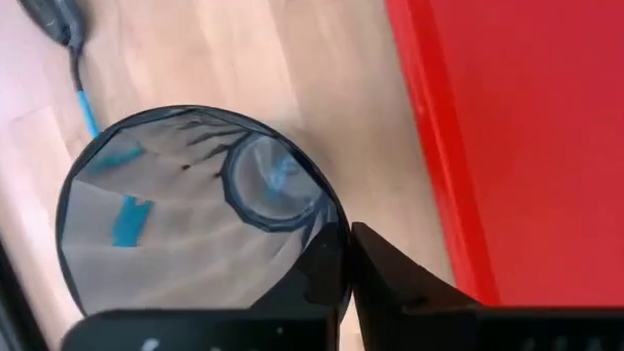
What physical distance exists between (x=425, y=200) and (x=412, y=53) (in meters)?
0.08

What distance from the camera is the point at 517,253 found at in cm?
18.0

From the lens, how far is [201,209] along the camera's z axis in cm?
12.6

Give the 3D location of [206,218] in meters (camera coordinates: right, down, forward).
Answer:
(-0.040, 0.016, 0.126)

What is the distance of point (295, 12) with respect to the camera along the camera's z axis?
0.19 m

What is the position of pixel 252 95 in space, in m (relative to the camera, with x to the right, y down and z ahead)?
(-0.037, -0.050, 0.211)

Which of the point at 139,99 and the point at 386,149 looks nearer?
the point at 386,149

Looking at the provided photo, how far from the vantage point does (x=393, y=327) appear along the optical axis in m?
0.07

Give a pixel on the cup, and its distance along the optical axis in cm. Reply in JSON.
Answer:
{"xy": [195, 214], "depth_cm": 12.4}

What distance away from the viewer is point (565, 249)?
173 mm

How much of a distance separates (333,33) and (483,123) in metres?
0.10

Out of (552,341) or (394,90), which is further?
(394,90)

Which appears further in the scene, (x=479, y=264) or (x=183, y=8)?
(x=183, y=8)

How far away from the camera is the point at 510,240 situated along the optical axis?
0.18 meters

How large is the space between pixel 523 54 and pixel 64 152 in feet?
1.07

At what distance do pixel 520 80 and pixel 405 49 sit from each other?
60 millimetres

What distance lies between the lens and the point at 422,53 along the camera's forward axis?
0.573ft

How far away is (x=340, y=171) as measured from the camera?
20.4 cm
